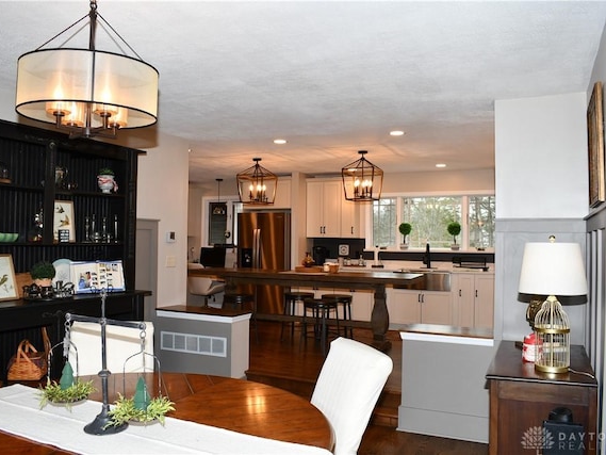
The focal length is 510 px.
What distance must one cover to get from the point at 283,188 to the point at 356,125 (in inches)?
143

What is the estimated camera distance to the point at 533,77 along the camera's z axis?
3288 mm

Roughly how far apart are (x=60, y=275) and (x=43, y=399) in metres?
2.29

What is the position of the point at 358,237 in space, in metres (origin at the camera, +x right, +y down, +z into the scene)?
(0.89, 0.15, 8.16)

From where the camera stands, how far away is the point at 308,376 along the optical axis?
4.96 m

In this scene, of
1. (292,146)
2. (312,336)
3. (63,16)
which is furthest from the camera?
(312,336)

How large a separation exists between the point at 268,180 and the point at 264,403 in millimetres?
4833

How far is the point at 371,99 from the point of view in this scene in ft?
12.6

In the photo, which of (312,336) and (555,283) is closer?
(555,283)

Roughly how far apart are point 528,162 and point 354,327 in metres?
4.07

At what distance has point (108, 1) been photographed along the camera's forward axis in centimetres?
231

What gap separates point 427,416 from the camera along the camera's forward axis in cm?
401

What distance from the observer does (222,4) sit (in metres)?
2.32

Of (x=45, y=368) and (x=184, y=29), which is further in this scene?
(x=45, y=368)

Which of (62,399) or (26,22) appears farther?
(26,22)

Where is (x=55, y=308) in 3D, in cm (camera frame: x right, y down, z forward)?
(-179, 59, 368)

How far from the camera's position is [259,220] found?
8315mm

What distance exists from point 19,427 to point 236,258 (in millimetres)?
6817

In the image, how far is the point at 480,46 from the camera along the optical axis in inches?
110

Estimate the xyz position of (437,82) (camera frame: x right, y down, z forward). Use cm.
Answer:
(90, -97, 343)

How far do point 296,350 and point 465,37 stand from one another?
14.5 ft

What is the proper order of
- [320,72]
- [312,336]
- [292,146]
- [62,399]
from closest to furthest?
[62,399]
[320,72]
[292,146]
[312,336]

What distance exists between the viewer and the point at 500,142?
12.5 feet
